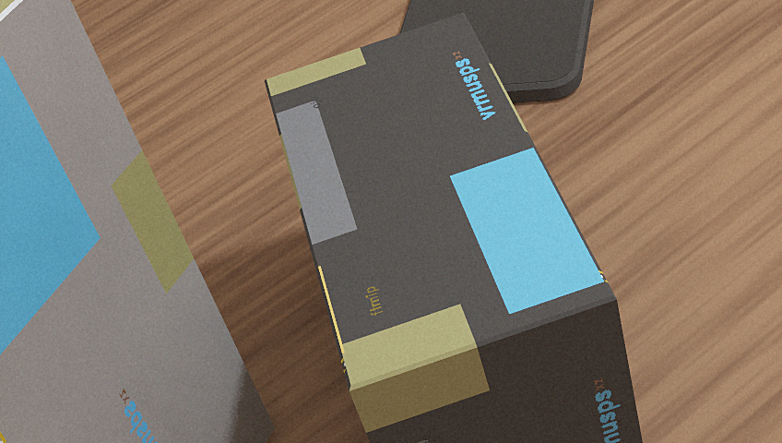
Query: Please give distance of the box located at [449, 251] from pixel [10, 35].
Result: approx. 0.111 m
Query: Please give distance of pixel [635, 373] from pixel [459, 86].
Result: approx. 0.093 m
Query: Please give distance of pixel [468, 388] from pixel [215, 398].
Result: approx. 0.084 m
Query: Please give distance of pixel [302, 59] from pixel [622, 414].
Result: approx. 0.246 m
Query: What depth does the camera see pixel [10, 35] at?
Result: approx. 0.265 m
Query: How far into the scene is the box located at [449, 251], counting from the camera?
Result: approx. 0.310 m
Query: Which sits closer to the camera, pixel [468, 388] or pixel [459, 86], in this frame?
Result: pixel [468, 388]
